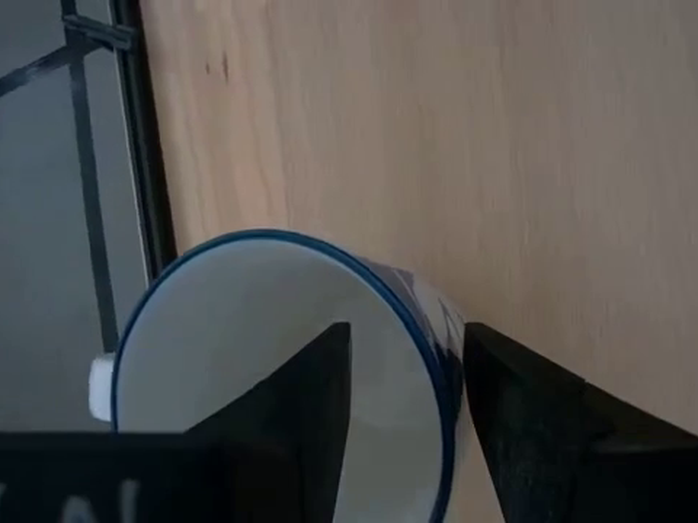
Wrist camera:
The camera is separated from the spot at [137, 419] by 0.116 meters.
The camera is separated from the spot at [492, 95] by 0.193 meters.
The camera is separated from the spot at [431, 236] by 0.200 meters.
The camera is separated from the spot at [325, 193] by 0.221 meters.
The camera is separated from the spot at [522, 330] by 0.183 meters.
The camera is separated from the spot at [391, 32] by 0.212 meters.
